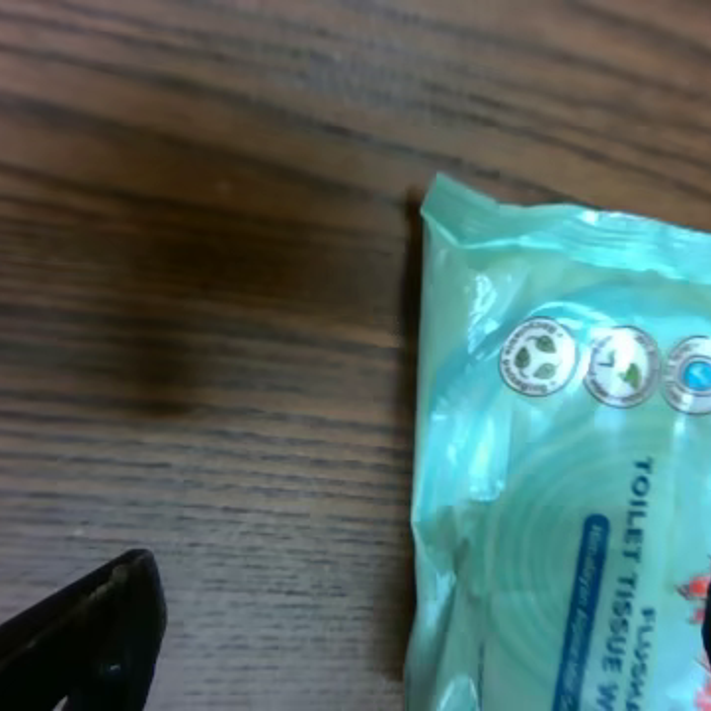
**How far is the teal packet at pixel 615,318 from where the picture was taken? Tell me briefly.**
Depth: 11.5 centimeters.

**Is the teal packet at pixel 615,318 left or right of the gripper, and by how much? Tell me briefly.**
3.3 centimeters to the right or so.

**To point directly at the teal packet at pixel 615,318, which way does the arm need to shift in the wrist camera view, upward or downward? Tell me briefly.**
In the picture, up.

